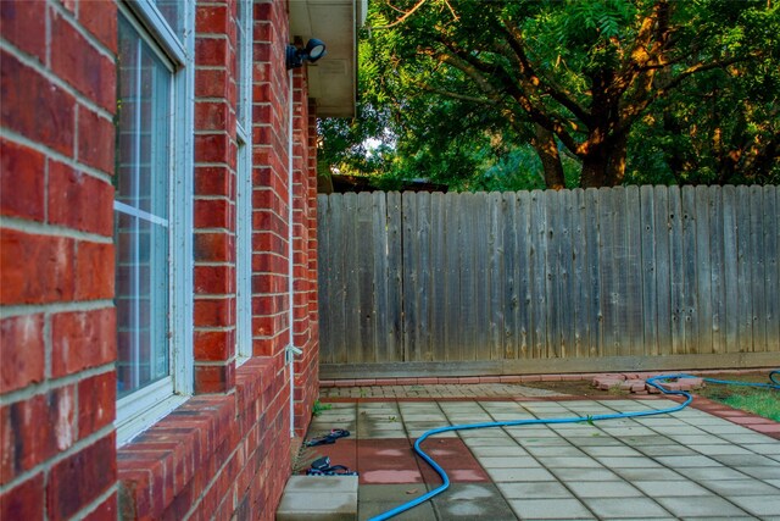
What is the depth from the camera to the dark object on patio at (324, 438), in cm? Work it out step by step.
Edges: (308, 447), (347, 429)
Actual span parallel to the image plane ≈ 30.6 cm
Span in pixels = √((347 − 308)² + (447 − 429)²) = 43 px
Focal length ≈ 690 px
Distance from the camera = focal length × actual span / span in pixels = 690 × 30.6 / 43 = 491.0 cm
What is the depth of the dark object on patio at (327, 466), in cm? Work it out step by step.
Edges: (305, 473), (357, 473)
Actual span parallel to the image plane ≈ 30.4 cm
Span in pixels = 357 − 305 = 52 px
Distance from the camera = focal length × actual span / span in pixels = 690 × 30.4 / 52 = 403.4 cm
